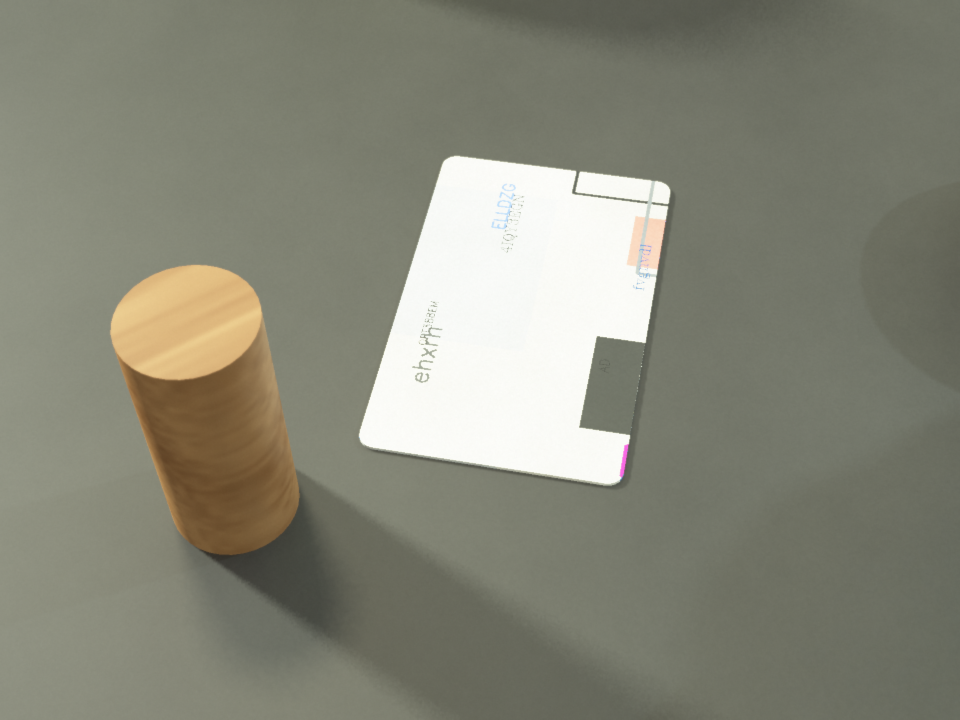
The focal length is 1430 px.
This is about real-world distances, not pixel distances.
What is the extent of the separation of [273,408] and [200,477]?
0.059 feet

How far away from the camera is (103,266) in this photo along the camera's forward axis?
1.056 feet

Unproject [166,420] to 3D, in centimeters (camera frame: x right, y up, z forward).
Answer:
(-5.3, -1.0, 24.1)

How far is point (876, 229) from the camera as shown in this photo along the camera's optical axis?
12.79 inches

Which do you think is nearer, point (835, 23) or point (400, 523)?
point (400, 523)

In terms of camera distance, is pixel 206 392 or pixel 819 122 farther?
pixel 819 122

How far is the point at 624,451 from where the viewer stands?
0.941 feet

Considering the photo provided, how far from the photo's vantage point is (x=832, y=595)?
10.50 inches

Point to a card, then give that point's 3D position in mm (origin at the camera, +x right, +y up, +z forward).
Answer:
[522, 322], at (9, 8, 308)

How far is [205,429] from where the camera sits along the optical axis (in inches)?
9.56

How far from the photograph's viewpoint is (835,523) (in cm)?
27.6

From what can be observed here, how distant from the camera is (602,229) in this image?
0.325m

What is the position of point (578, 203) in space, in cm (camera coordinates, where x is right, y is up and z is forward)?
(2.3, 3.6, 33.0)

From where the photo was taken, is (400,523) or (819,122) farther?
(819,122)

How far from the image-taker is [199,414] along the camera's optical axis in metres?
0.239

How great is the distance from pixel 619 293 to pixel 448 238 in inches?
1.63

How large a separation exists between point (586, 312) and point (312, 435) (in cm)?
6.5

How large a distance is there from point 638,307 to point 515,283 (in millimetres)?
28
